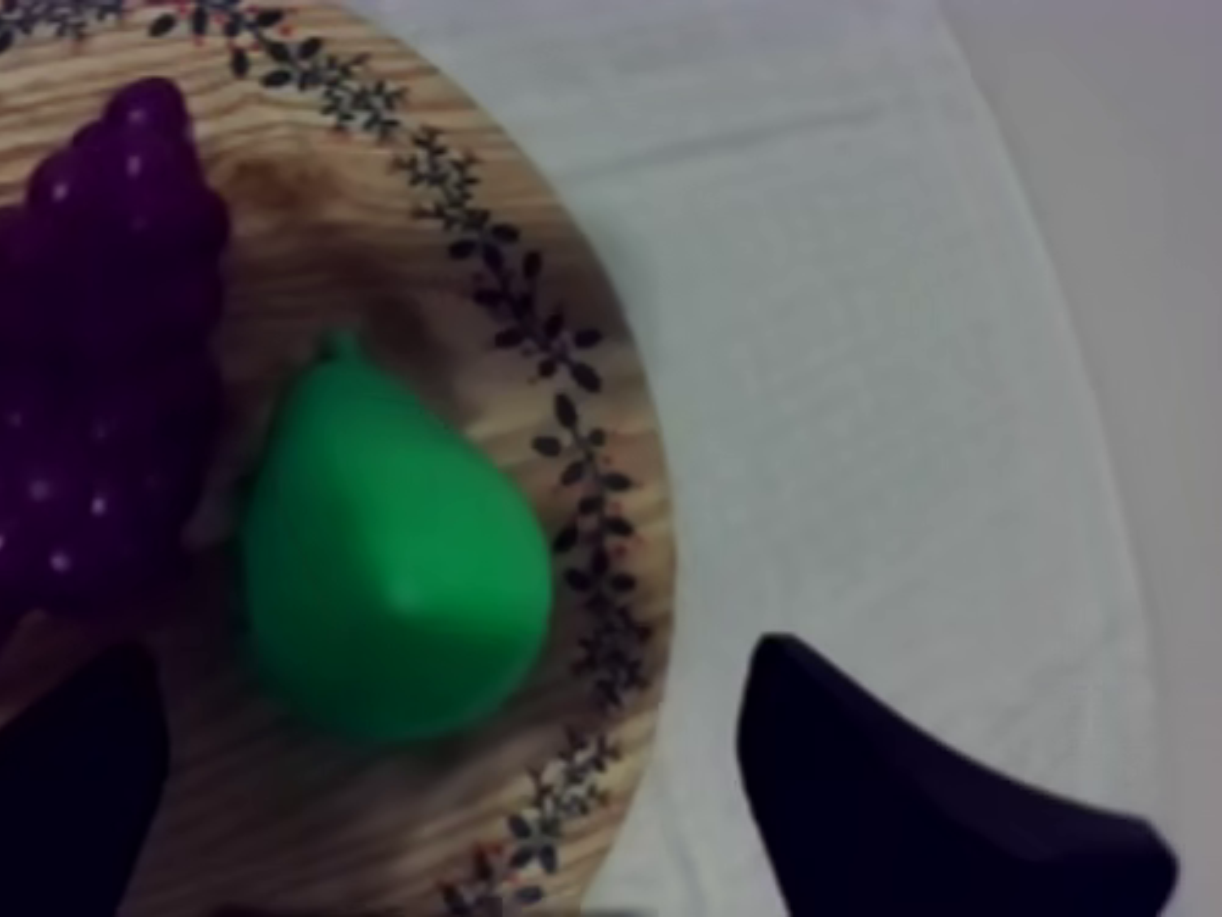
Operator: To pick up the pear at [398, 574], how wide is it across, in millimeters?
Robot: 64 millimeters
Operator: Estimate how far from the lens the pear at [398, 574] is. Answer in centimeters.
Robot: 16.3 centimeters
